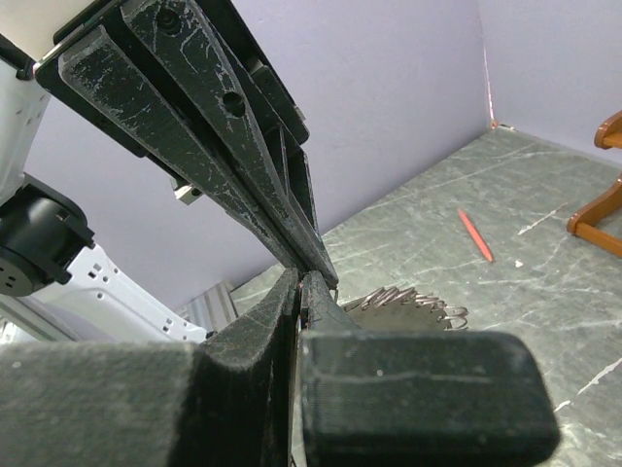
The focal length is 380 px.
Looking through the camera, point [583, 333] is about 484 mm away.
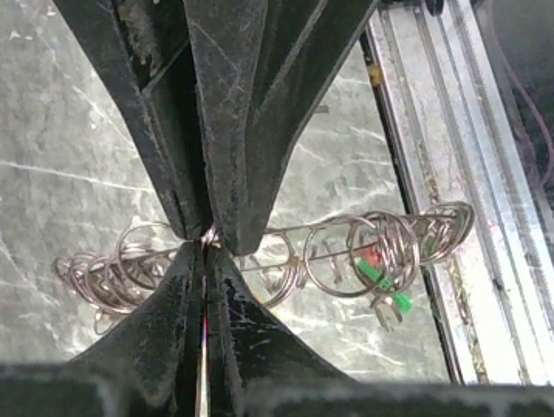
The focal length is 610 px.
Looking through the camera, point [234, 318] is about 98 mm away.
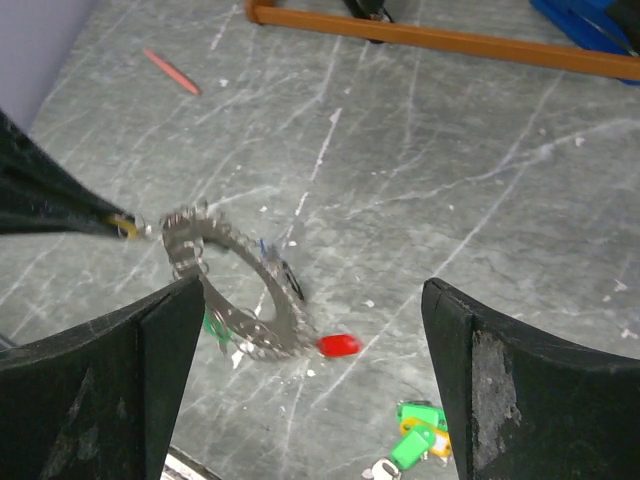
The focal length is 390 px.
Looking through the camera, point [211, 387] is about 434 mm away.
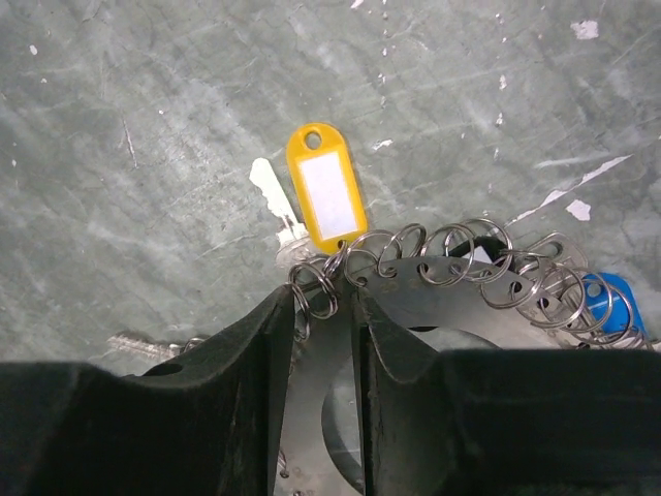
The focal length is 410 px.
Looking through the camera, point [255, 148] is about 150 mm away.
